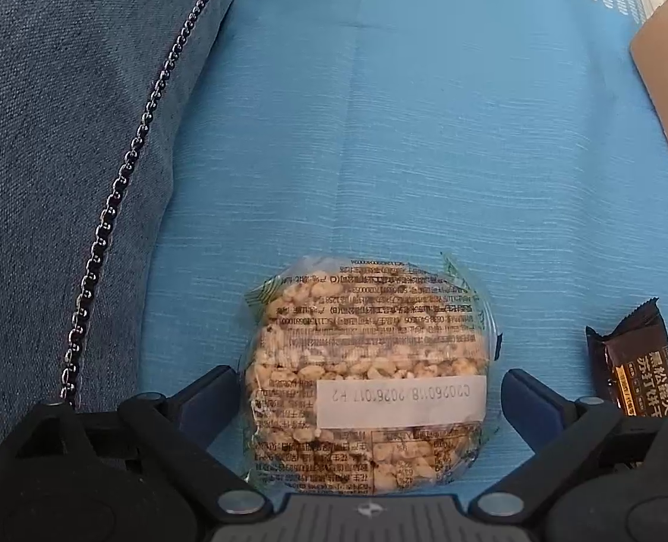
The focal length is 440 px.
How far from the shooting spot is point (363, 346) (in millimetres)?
119

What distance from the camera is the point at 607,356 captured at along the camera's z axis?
159mm

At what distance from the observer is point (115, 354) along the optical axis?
0.131 metres

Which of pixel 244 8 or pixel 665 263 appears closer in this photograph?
pixel 665 263

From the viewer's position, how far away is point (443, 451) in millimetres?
113

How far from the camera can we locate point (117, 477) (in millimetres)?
64

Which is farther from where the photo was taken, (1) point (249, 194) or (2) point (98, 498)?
(1) point (249, 194)

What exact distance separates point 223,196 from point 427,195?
0.086 meters

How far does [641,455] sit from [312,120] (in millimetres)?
182

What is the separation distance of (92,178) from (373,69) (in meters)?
0.154

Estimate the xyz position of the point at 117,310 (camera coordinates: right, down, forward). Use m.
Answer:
(-0.072, 0.013, 0.133)

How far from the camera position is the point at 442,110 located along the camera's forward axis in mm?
204

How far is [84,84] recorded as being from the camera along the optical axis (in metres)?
0.100

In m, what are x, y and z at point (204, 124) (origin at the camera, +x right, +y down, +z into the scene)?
(-0.062, -0.069, 0.195)

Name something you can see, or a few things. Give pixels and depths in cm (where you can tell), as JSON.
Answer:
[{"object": "clear wrapper", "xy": [369, 376]}, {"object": "grey-blue zipped cushion", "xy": [31, 107], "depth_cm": 8.0}, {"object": "blue cloth", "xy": [417, 138], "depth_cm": 19.6}]

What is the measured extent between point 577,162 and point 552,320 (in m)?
0.091

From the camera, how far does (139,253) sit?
150 millimetres

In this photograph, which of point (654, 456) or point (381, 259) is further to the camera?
point (381, 259)
